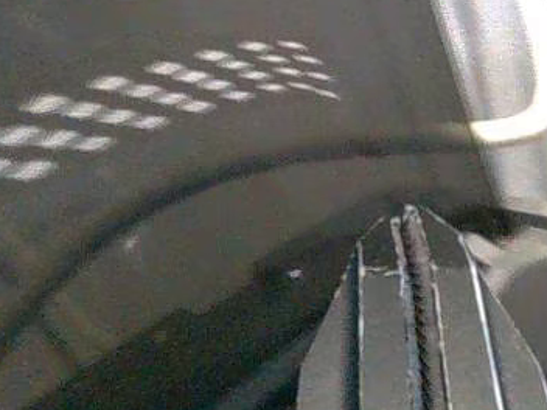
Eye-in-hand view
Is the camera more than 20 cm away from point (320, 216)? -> yep
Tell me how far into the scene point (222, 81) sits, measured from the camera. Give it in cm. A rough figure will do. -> 27
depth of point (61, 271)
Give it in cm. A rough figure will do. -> 26
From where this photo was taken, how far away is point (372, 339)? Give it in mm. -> 78
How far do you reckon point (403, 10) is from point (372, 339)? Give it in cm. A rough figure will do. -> 27
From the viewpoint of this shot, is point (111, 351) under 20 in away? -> yep
